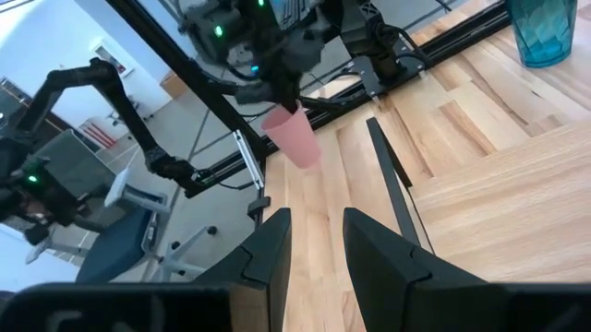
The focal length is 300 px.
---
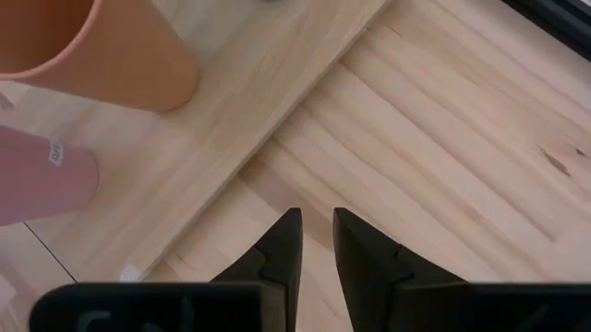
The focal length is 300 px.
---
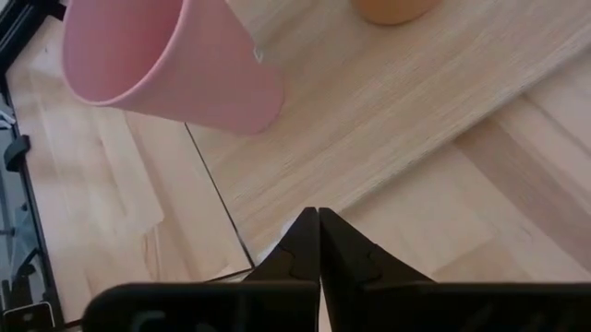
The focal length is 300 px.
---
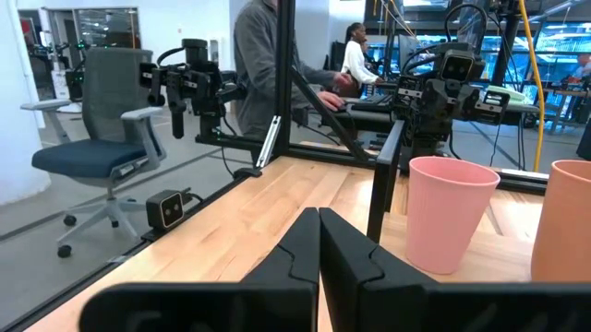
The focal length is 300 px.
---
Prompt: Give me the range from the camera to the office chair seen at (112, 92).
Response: 1816 mm

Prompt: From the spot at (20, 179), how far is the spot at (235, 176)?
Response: 2511 mm

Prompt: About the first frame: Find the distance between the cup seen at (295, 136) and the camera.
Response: 565 mm

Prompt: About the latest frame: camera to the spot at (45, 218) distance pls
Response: 2008 mm

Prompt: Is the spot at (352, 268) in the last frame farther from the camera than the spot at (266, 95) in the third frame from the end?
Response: no

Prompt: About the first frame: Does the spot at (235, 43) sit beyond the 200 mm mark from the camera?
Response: yes

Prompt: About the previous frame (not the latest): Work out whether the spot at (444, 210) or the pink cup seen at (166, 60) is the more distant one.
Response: the spot at (444, 210)

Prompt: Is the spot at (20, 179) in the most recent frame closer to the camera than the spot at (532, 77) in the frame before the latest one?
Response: no

